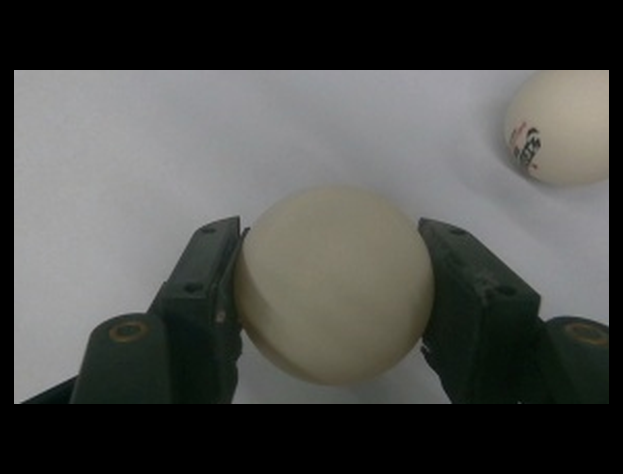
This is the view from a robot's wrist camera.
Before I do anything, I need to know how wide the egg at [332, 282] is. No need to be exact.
4 centimetres.
